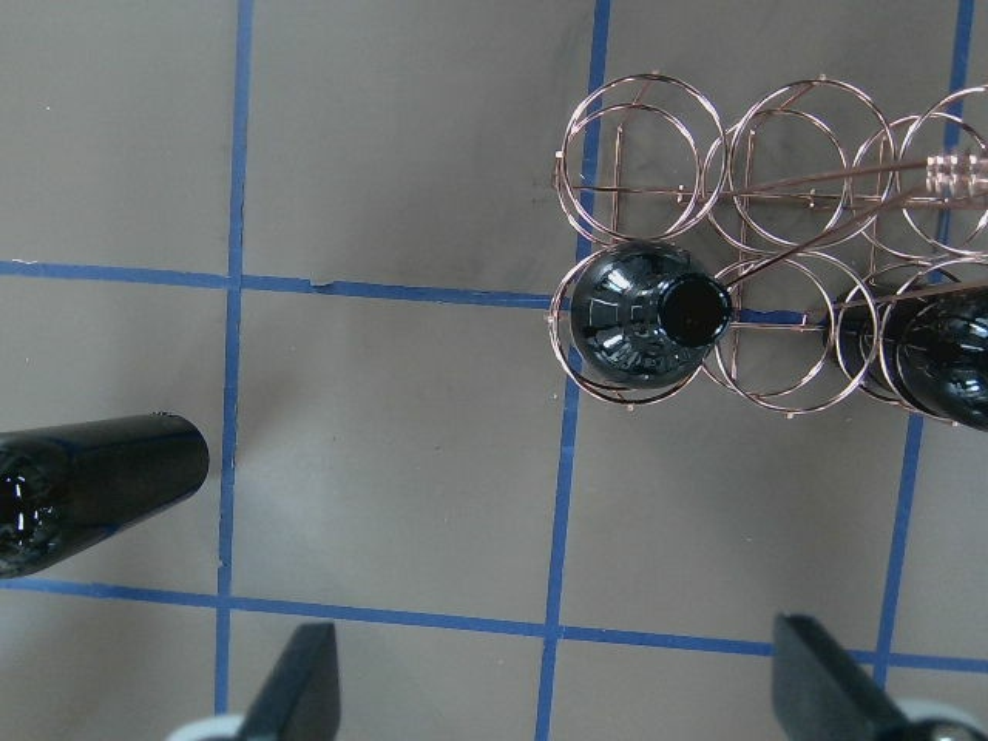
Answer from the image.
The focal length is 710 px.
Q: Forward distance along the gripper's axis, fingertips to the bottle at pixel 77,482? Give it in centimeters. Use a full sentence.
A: The forward offset of the bottle at pixel 77,482 from the gripper's fingertips along the gripper's pointing direction is 20.5 cm.
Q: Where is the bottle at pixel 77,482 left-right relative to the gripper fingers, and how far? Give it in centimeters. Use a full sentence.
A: Compared with the fingertips, the bottle at pixel 77,482 sits off to the side by 22.7 cm to the left.
